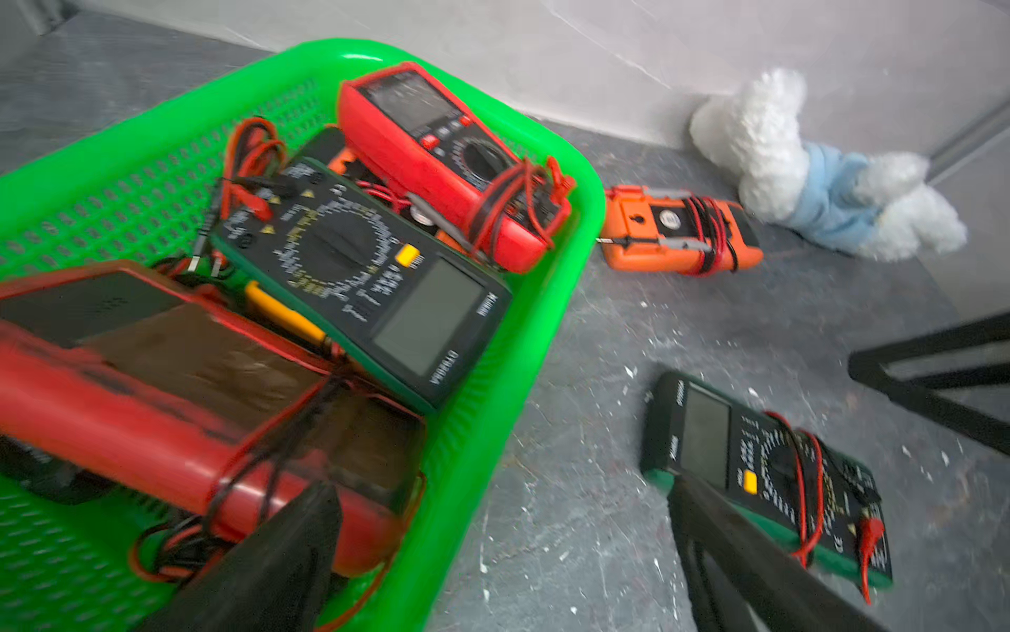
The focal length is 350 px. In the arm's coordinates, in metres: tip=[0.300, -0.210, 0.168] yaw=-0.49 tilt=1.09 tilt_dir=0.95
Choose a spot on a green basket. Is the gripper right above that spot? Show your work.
Green basket: at (110, 198)
Where the gripper would land: (469, 522)
Offset right in the picture: about -0.206 m
Offset up in the picture: about 0.143 m
Picture right, in the arm's axes = (cos(yaw), sin(yaw)) = (cos(-0.49), sin(-0.49)) = (0.882, -0.471)
Picture up, in the arm's axes = (-sin(yaw), cos(yaw)) = (0.471, 0.882)
Move = offset right * picture right + offset up * picture up = -0.206 * (0.882, -0.471) + 0.143 * (0.471, 0.882) = (-0.114, 0.223) m
Goal = tip + move = (0.300, -0.210) + (-0.114, 0.223) = (0.186, 0.013) m
Distance to move = sqrt((-0.114)^2 + 0.223^2) = 0.250 m
Lined up (within 0.02 m)? 0.250 >= 0.02, so no
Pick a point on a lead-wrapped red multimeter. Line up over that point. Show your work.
Lead-wrapped red multimeter: at (149, 387)
Where the gripper would land: (469, 522)
Offset right in the picture: about -0.128 m
Offset up in the picture: about 0.040 m
Picture right, in the arm's axes = (cos(yaw), sin(yaw)) = (cos(-0.49), sin(-0.49)) = (0.882, -0.471)
Picture up, in the arm's axes = (-sin(yaw), cos(yaw)) = (0.471, 0.882)
Move = offset right * picture right + offset up * picture up = -0.128 * (0.882, -0.471) + 0.040 * (0.471, 0.882) = (-0.094, 0.096) m
Goal = tip + move = (0.300, -0.210) + (-0.094, 0.096) = (0.206, -0.114) m
Distance to move = sqrt((-0.094)^2 + 0.096^2) = 0.134 m
Lined up before the move (within 0.02 m)? 0.134 >= 0.02, so no
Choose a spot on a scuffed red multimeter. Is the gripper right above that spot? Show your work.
Scuffed red multimeter: at (415, 135)
Where the gripper would land: (469, 522)
Offset right in the picture: about -0.051 m
Offset up in the picture: about 0.213 m
Picture right, in the arm's axes = (cos(yaw), sin(yaw)) = (cos(-0.49), sin(-0.49)) = (0.882, -0.471)
Picture up, in the arm's axes = (-sin(yaw), cos(yaw)) = (0.471, 0.882)
Move = offset right * picture right + offset up * picture up = -0.051 * (0.882, -0.471) + 0.213 * (0.471, 0.882) = (0.055, 0.212) m
Goal = tip + move = (0.300, -0.210) + (0.055, 0.212) = (0.355, 0.002) m
Distance to move = sqrt(0.055^2 + 0.212^2) = 0.219 m
Lined up (within 0.02 m)? 0.219 >= 0.02, so no
